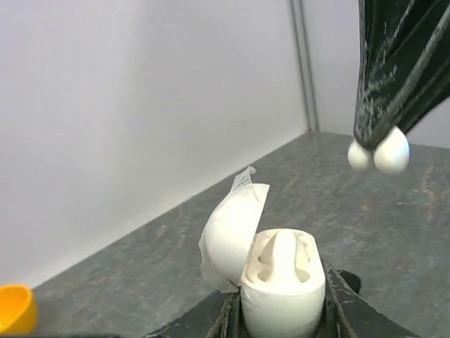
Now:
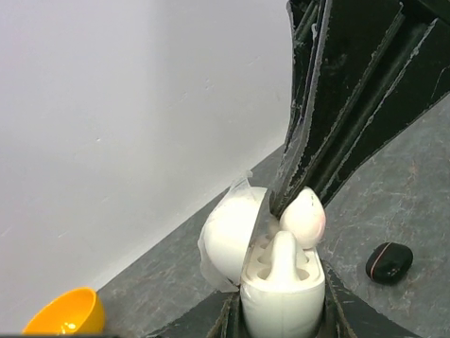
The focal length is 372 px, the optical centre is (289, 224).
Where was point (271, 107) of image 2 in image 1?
[237, 131]
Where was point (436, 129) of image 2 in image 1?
[387, 174]
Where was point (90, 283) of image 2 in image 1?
[23, 281]
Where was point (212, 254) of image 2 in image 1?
moved
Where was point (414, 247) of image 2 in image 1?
[363, 277]
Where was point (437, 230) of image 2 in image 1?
[383, 264]
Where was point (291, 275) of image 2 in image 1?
moved
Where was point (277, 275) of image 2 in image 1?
moved
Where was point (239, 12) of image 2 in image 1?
[219, 38]
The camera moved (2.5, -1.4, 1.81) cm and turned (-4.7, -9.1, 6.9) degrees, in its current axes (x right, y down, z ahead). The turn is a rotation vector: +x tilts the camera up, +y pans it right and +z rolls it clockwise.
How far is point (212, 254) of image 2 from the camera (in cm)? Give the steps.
Match in image 1: it moved, so can't triangulate
Depth ≈ 10.1 cm
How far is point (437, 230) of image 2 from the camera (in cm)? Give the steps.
Match in image 1: (383, 264)
Lens distortion: small
With the camera's turn undone = (383, 264) rotated by (4.7, 9.1, -6.9) degrees = (451, 219)
Parallax in x = 451 − 437 = 14 px
Pixels from centre = 451 − 289 = 162 px
Depth = (focal length × move right − pixels from centre × move ahead) ÷ parallax = (372 × 2.5 − 162 × 1.81) ÷ 14 = (930 − 293.22) ÷ 14 = 636.78 ÷ 14 = 45.5 cm
